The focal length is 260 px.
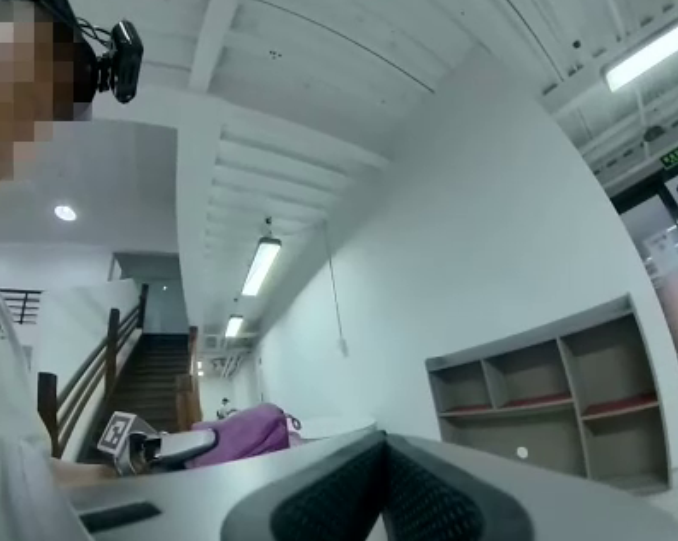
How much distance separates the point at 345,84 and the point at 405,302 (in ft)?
4.50

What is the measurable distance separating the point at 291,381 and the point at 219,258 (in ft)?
5.67

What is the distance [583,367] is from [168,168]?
3496 millimetres

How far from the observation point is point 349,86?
142.9 centimetres

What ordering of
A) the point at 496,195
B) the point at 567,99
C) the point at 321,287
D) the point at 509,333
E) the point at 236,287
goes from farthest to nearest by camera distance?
the point at 236,287, the point at 321,287, the point at 567,99, the point at 496,195, the point at 509,333

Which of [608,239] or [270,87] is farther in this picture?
[270,87]

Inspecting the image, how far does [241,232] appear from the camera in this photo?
2.58 metres

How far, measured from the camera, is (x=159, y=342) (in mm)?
5439

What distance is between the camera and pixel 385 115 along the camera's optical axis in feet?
5.29

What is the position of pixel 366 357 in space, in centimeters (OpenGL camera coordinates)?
(18.3, -62.0, -175.9)

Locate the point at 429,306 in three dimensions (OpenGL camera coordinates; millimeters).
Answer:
(478, -188, -1297)

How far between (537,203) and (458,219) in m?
0.40

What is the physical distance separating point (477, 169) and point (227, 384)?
27.099 ft

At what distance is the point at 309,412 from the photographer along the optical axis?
2.60 m

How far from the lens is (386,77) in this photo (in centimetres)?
138.0

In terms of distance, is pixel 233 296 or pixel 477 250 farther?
pixel 233 296

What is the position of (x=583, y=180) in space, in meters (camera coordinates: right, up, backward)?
(0.866, 0.366, -0.669)

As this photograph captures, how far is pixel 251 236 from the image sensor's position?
266.5 centimetres

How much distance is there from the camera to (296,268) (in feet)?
10.46

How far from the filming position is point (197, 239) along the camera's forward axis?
7.327 ft

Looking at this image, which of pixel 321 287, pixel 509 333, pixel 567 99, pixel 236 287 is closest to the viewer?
pixel 509 333

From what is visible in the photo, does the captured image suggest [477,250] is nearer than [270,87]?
Yes

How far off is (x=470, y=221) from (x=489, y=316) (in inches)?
18.33
